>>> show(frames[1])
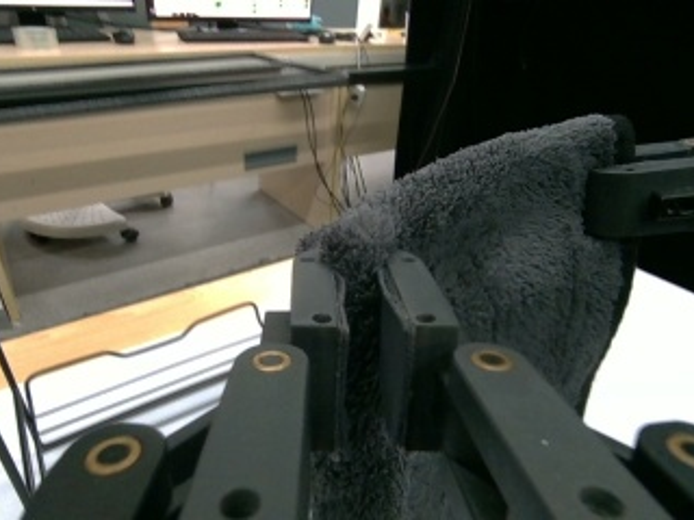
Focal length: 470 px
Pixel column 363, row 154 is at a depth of 2.06 metres.
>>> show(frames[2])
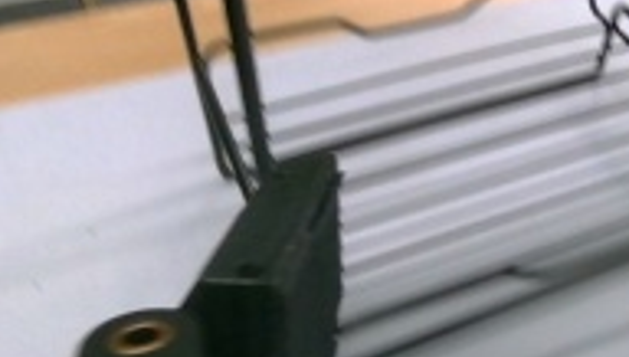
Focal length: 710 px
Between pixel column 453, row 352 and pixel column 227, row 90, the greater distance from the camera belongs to pixel column 227, row 90.
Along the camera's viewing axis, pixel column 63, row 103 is 0.36 metres out.
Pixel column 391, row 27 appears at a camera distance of 0.38 metres.
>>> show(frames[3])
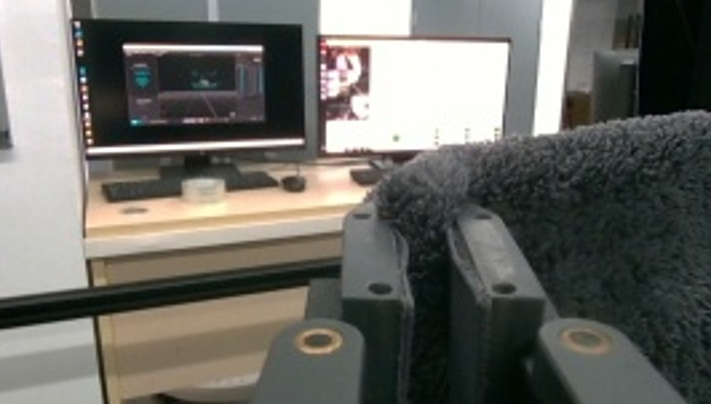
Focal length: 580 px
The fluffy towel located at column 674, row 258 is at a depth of 0.15 metres.
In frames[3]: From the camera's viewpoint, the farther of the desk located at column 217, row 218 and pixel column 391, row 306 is the desk located at column 217, row 218.
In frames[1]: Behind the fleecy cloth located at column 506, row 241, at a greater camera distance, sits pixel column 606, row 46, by 1.12 metres.
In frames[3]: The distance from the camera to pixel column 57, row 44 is 1.09 metres.
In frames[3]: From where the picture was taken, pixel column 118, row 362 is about 1.29 metres away.
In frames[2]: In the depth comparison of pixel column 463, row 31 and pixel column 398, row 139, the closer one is pixel column 398, row 139.
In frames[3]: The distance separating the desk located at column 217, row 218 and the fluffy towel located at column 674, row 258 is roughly 1.21 metres.
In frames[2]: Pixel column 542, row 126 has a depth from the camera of 0.33 metres.
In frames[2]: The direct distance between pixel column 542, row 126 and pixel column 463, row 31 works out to 0.08 metres.
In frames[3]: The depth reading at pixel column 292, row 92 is 1.71 metres.
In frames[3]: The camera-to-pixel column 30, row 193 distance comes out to 1.11 metres.
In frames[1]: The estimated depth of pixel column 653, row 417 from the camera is 0.42 metres.
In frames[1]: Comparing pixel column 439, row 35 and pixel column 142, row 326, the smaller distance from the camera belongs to pixel column 142, row 326.
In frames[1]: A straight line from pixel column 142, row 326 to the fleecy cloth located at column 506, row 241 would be 0.43 metres long.
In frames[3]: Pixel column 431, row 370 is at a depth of 0.10 metres.
